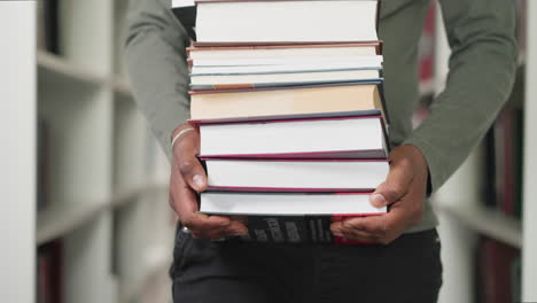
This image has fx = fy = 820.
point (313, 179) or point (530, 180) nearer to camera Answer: point (313, 179)
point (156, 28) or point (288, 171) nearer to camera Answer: point (288, 171)
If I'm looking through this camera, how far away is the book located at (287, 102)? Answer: 992 mm
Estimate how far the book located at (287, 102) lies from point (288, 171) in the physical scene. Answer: 84 mm
